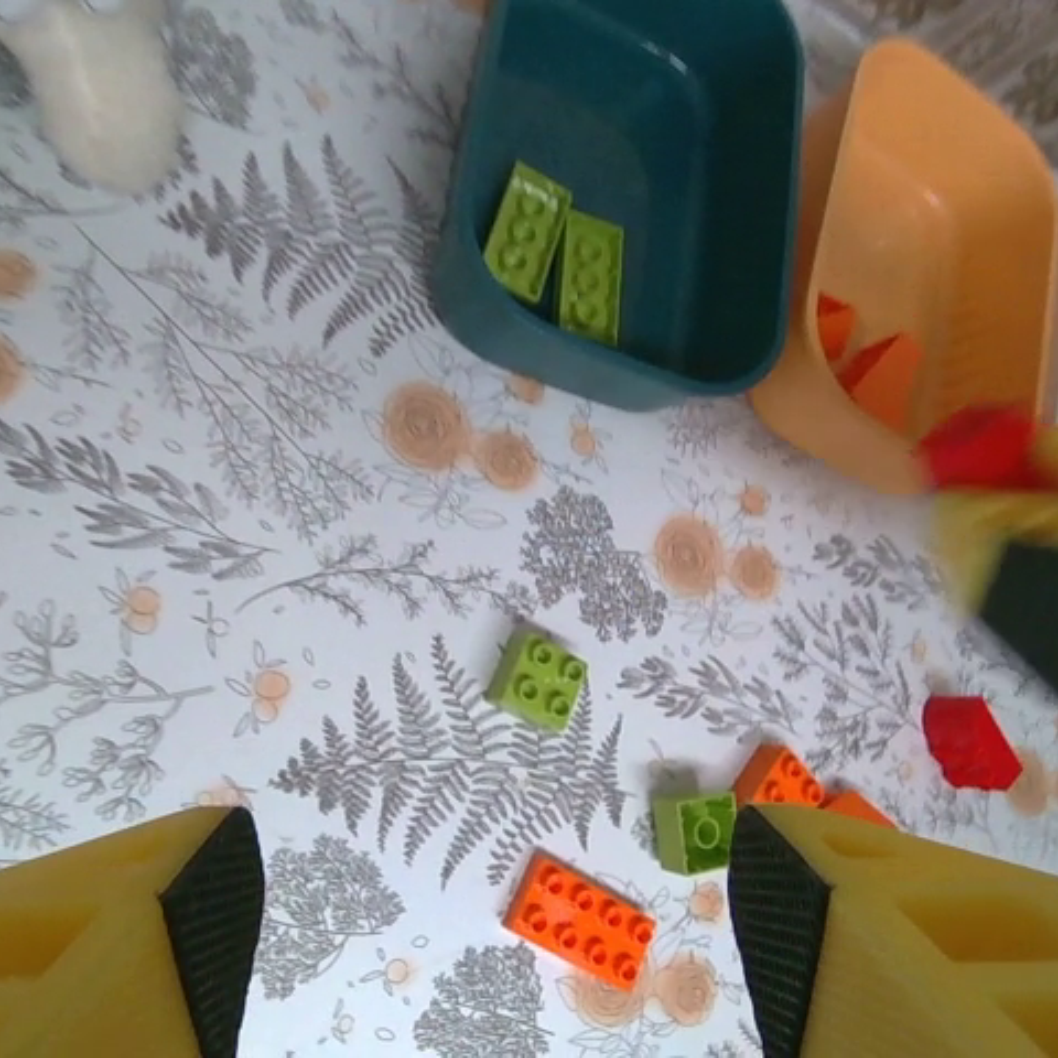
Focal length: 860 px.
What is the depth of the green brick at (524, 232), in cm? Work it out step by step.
Physical span ≈ 3.2 cm
Edge pixels: (494, 222), (556, 244)
Span in pixels = √((556 − 494)² + (244 − 222)²) = 66 px
Distance from the camera = focal length × physical span ÷ span in pixels = 860 × 3.2 ÷ 66 = 41.7 cm
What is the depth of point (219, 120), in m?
0.369
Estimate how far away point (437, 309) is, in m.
0.392
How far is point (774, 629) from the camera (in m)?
0.440
